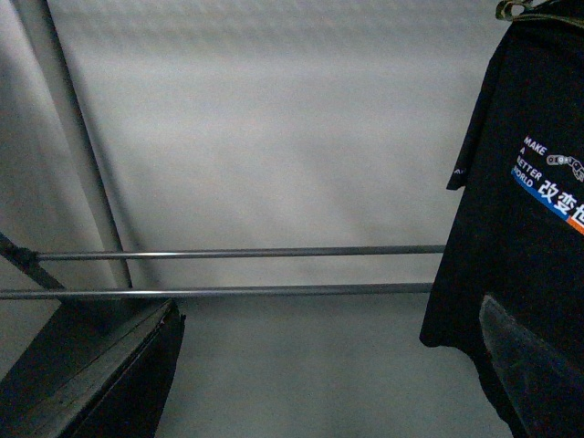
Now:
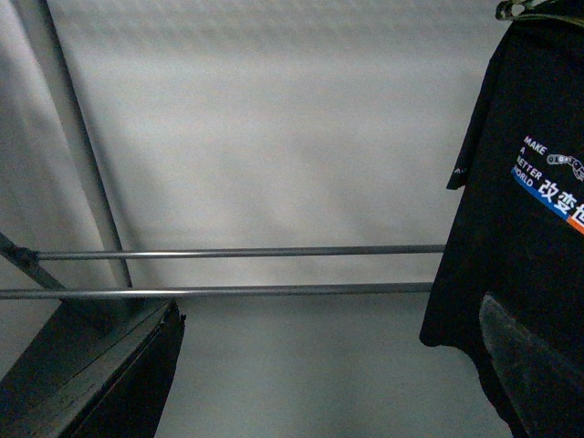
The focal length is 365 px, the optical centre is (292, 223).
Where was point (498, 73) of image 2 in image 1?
[498, 73]
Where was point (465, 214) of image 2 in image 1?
[465, 215]
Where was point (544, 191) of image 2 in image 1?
[544, 191]
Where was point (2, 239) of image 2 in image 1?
[2, 239]
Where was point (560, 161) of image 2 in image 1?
[560, 161]
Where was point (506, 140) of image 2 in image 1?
[506, 140]
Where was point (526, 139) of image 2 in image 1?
[526, 139]
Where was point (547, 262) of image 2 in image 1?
[547, 263]
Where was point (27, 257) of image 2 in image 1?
[27, 258]
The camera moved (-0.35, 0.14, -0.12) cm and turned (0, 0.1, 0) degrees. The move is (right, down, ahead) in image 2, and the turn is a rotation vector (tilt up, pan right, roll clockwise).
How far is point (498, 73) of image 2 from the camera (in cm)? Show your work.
Match in image 1: (498, 73)
Lens distortion: small
With the camera's turn undone = (498, 73) rotated by (0, -0.1, 0) degrees = (497, 73)
Parallax in x = 497 − 498 = -1 px, too small to triangulate
Estimated depth ≈ 62.5 cm
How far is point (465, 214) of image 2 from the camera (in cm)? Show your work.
Match in image 1: (465, 215)
Lens distortion: small
With the camera's turn undone = (465, 215) rotated by (0, -0.1, 0) degrees = (464, 215)
Parallax in x = 464 − 465 = -1 px, too small to triangulate
Estimated depth ≈ 73.9 cm
